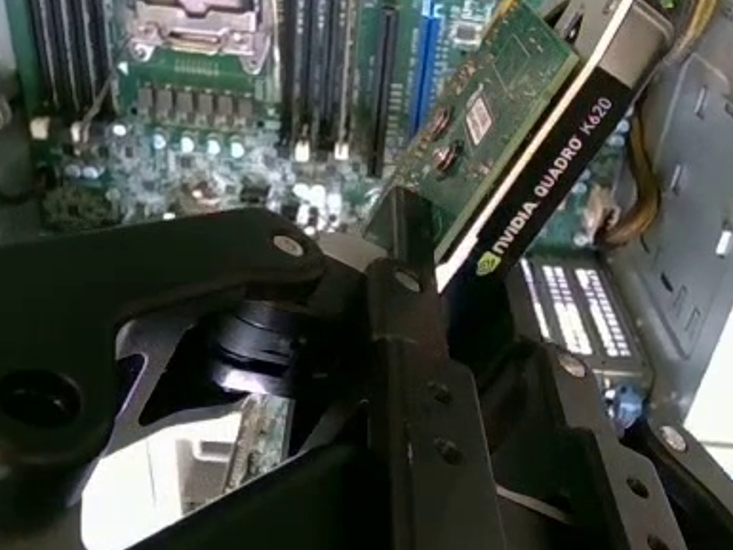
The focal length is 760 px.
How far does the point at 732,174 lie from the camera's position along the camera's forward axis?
30.0 centimetres

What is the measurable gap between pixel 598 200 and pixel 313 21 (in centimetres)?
17.8

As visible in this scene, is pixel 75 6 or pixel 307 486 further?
pixel 75 6

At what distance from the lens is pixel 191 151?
410mm

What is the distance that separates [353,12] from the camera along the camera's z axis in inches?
14.70

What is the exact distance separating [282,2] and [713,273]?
0.780 feet

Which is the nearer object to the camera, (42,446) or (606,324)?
(42,446)

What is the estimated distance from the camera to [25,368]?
7.1 centimetres

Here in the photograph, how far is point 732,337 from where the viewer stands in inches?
11.67

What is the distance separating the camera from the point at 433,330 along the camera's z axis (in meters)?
0.108

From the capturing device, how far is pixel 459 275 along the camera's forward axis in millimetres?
137

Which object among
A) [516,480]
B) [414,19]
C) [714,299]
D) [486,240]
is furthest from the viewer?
[414,19]

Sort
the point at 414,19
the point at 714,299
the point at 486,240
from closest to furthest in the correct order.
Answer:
the point at 486,240 < the point at 714,299 < the point at 414,19

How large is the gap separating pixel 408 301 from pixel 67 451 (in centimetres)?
5.8

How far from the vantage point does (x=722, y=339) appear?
298 mm

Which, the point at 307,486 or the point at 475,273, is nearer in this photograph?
the point at 307,486

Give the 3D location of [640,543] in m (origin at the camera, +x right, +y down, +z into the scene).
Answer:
(0.030, 0.029, 0.079)

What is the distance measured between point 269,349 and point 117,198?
1.163 ft

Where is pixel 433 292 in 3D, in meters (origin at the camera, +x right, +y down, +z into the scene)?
(0.011, 0.003, 0.118)

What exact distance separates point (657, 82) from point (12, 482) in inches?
14.85

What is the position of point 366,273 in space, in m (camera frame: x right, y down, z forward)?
(0.000, 0.000, 0.120)

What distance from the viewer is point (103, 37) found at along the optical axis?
38.6 cm

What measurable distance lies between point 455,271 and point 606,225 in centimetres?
27.1
